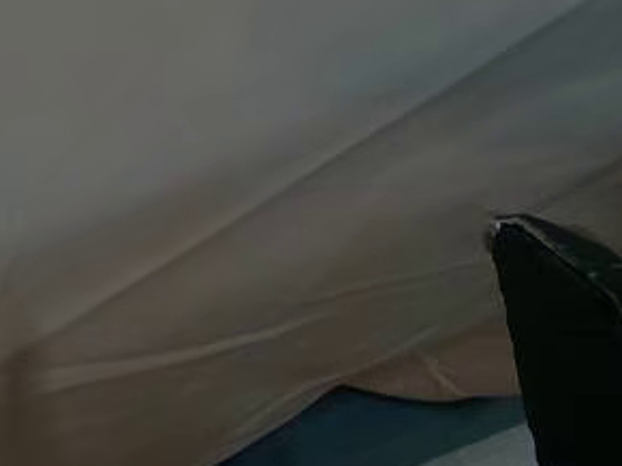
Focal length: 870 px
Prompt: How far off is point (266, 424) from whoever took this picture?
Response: Approximately 29.5 centimeters.

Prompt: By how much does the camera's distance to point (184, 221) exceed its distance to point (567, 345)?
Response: Looks like 11.8 centimeters.

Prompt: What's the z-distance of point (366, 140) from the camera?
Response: 21.6 centimeters or so.

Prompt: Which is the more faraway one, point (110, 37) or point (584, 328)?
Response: It would be point (110, 37).

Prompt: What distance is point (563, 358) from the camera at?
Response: About 9.8 centimeters from the camera.

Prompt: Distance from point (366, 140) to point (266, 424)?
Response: ~12.0 centimeters

